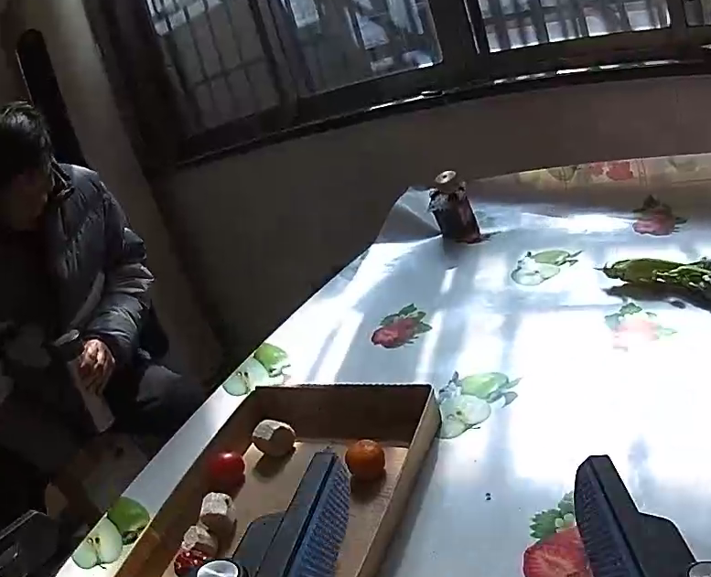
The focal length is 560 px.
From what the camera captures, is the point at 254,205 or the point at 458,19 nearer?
the point at 458,19

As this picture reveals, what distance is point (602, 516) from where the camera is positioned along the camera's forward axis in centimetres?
8.8

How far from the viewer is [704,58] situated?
1047mm

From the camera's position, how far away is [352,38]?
5.456 ft

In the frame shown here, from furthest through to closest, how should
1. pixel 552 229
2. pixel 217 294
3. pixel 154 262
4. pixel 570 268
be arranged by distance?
pixel 217 294
pixel 154 262
pixel 552 229
pixel 570 268

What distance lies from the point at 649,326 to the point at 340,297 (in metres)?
0.402

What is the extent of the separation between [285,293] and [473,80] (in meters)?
1.049

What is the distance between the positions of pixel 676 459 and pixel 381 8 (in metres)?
1.567

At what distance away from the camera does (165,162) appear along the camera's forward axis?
85.17 inches

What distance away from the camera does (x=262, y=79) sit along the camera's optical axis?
1.921 m

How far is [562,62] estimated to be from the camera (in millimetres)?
1337

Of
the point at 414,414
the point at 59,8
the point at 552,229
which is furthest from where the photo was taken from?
the point at 59,8

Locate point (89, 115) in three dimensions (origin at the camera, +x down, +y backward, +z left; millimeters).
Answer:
(-624, -1817, 987)

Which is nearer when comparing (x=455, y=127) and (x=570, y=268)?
(x=570, y=268)

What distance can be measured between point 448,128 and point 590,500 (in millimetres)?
1471

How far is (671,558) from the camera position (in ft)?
0.235

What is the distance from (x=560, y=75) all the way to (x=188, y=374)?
5.642 feet

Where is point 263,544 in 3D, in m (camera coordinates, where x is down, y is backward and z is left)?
(0.044, -0.090, 0.017)

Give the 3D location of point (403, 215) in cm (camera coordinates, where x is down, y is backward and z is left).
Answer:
(-11.5, -87.8, -7.3)

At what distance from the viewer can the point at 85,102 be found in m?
1.794

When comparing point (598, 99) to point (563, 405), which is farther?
point (598, 99)

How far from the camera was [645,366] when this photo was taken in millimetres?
438

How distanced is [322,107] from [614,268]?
1420 millimetres
